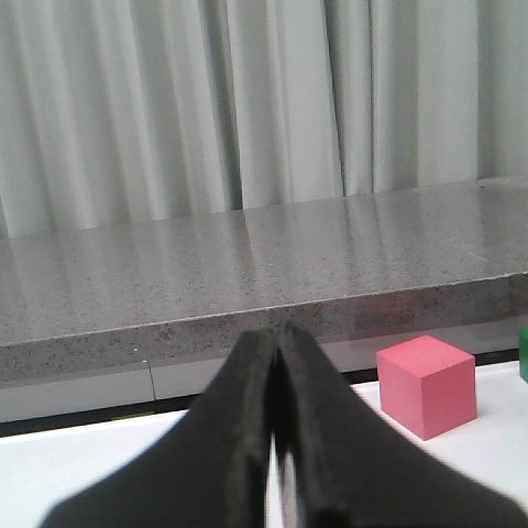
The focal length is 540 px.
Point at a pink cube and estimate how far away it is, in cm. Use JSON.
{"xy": [425, 374], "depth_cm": 45.4}
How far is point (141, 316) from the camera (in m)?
0.571
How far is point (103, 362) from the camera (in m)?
0.552
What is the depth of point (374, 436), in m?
0.075
